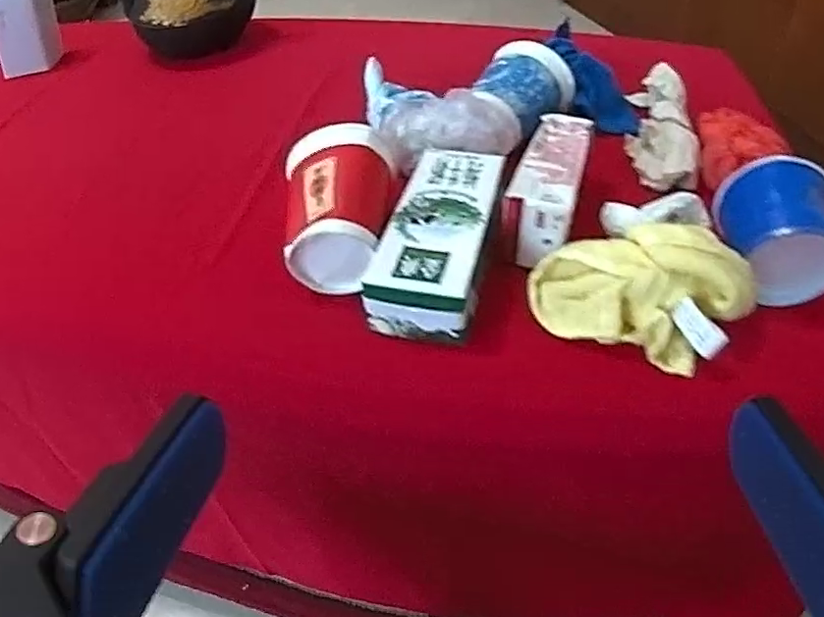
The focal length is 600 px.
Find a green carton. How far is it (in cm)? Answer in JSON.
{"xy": [435, 241], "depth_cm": 31.7}
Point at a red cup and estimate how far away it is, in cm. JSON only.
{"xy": [331, 203], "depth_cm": 31.4}
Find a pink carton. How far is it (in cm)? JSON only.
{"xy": [548, 187], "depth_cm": 33.6}
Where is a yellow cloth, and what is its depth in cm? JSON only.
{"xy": [636, 291], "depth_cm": 29.6}
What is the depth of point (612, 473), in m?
0.29
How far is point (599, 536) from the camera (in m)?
0.33
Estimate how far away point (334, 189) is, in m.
0.32
